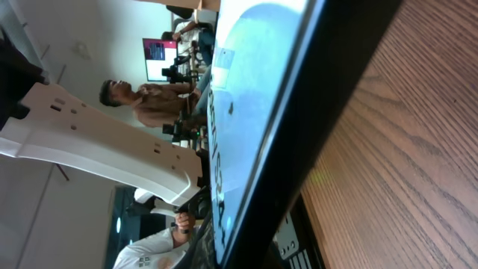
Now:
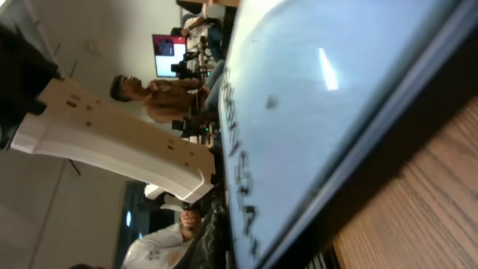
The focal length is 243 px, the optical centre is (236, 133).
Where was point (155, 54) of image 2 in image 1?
[146, 58]
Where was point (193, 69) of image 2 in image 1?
[184, 74]
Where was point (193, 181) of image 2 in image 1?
[180, 185]
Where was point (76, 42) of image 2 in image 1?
[65, 46]
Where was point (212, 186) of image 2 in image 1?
[199, 189]
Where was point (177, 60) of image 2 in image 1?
[168, 65]
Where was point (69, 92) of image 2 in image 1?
[53, 96]
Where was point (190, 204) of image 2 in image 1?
[178, 207]
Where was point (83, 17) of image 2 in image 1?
[72, 20]
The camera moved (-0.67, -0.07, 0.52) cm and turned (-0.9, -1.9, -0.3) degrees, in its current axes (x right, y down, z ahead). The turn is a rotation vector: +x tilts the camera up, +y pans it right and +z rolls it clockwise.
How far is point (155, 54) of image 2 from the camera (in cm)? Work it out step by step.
Same point in image 1: (146, 58)
Lens distortion: small
Without the rotation = (146, 58) rotated by (0.9, 1.9, 0.3) degrees = (155, 54)
Parallax in x = 155 - 155 = 0 px, too small to triangulate
Estimated depth ≈ 244.8 cm
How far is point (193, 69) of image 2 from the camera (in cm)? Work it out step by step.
Same point in image 1: (184, 74)
Lens distortion: small
Without the rotation = (184, 74) rotated by (0.9, 1.9, 0.3) degrees = (193, 70)
Parallax in y = 70 - 69 = 1 px, too small to triangulate
Estimated depth ≈ 231.8 cm
